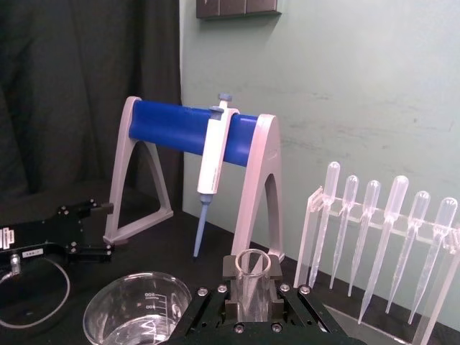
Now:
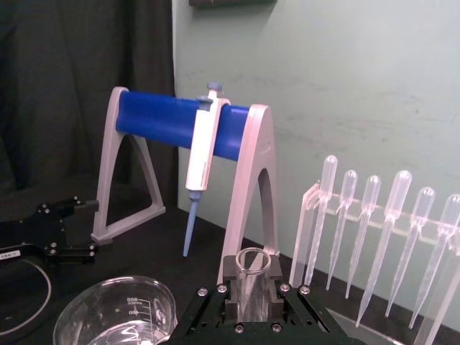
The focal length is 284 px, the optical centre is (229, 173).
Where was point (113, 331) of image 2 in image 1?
[134, 323]
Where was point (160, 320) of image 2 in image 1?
[176, 314]
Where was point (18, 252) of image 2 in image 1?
[41, 250]
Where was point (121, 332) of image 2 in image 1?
[141, 325]
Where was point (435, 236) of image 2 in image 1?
[431, 236]
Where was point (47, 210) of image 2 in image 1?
[66, 212]
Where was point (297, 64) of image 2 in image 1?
[300, 74]
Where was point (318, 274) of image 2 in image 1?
[322, 273]
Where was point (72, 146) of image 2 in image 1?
[82, 152]
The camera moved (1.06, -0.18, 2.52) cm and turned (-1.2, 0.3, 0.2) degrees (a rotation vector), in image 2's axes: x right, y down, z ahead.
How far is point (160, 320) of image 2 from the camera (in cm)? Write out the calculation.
Match in image 1: (176, 314)
Lens distortion: small
Without the rotation = (176, 314) rotated by (1.2, -0.3, -0.2) degrees = (175, 307)
Parallax in x = 175 - 160 = 15 px
Pixels from centre = 175 - 229 = -54 px
Depth = (focal length × move right - pixels from centre × move ahead) / parallax = (284 × 1.06 - (-54) × 2.52) / 15 = (301.04 - (-136.08)) / 15 = 437.12 / 15 = 29.1 cm
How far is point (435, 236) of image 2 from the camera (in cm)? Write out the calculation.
Match in image 1: (431, 236)
Lens distortion: small
Without the rotation = (431, 236) rotated by (1.2, -0.3, -0.2) degrees = (428, 229)
Parallax in x = 428 - 435 = -7 px, too small to triangulate
Estimated depth ≈ 26.5 cm
